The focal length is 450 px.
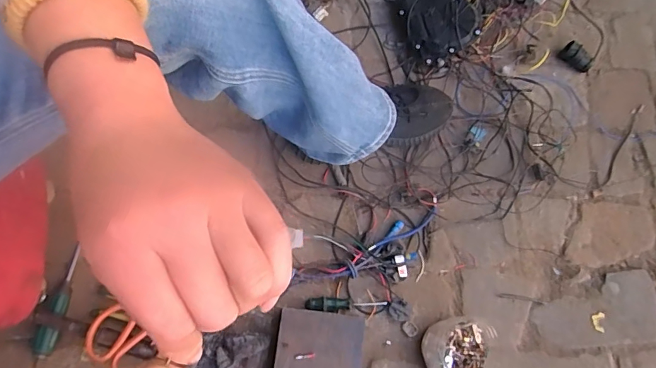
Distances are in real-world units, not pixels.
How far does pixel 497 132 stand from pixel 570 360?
1.210 ft

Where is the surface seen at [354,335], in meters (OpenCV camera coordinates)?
(0.036, 0.206, 0.606)

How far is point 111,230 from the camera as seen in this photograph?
17.5 centimetres

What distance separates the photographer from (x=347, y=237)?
2.282ft

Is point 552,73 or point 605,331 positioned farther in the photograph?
point 552,73

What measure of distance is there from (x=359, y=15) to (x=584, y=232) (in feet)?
1.75

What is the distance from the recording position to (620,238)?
72.2 cm

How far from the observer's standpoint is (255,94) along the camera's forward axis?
0.44m

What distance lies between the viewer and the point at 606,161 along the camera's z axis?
0.76 metres

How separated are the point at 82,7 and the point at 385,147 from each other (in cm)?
56.6

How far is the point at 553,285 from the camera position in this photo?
70.2cm

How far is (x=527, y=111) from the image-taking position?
0.75m

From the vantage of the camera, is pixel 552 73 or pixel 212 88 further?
pixel 552 73

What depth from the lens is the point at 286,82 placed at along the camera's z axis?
0.49 m

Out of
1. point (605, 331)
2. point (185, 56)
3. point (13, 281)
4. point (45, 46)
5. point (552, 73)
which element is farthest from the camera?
point (552, 73)

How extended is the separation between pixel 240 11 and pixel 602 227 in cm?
66.6

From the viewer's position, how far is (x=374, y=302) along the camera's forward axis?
67.8 cm

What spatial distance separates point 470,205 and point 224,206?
0.58m

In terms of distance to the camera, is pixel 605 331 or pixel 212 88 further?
pixel 605 331

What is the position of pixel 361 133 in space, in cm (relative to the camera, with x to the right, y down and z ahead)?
(4.4, -6.7, 59.1)

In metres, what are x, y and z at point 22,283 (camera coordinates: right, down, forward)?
(-0.420, 0.137, 0.612)

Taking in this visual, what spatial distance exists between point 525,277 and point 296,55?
516 millimetres

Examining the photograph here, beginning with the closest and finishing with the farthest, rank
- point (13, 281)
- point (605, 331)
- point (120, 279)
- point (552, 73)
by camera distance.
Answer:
point (120, 279)
point (13, 281)
point (605, 331)
point (552, 73)
